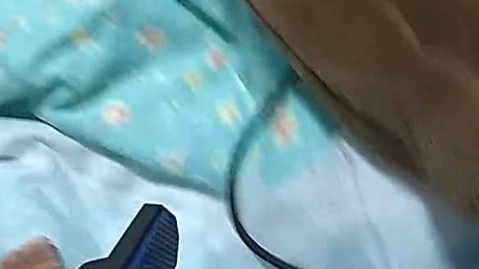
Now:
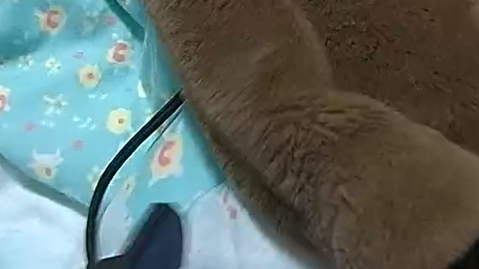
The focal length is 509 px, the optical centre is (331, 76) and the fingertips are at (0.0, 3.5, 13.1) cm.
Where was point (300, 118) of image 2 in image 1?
[400, 80]
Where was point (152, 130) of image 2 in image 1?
[269, 113]
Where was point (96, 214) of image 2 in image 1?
[234, 186]
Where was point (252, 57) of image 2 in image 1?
[356, 40]
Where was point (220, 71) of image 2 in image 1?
[335, 54]
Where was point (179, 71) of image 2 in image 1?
[298, 60]
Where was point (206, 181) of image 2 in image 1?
[325, 142]
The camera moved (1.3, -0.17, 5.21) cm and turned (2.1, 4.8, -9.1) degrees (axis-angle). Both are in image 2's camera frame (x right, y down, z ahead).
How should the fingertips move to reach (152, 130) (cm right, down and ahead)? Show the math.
In image 1: (269, 113)
Lens distortion: too large to triangulate
Depth by eye ≈ 16.6 cm
Right of the camera ≈ -6.1 cm
Down from the camera ≈ 1.8 cm
Offset = (right, down, depth) − fingertips = (-6.1, 1.8, 16.6) − (0.0, 3.5, 13.1) = (-6.1, -1.7, 3.5) cm
Between the fingers? no
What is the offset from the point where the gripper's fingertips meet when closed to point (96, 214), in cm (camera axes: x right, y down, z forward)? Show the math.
In image 1: (234, 186)
Lens distortion: too large to triangulate
Depth by eye ≈ 16.3 cm
Right of the camera ≈ -8.4 cm
Down from the camera ≈ 4.9 cm
Offset = (right, down, depth) − fingertips = (-8.4, 4.9, 16.3) − (0.0, 3.5, 13.1) = (-8.4, 1.4, 3.2) cm
Between the fingers? no
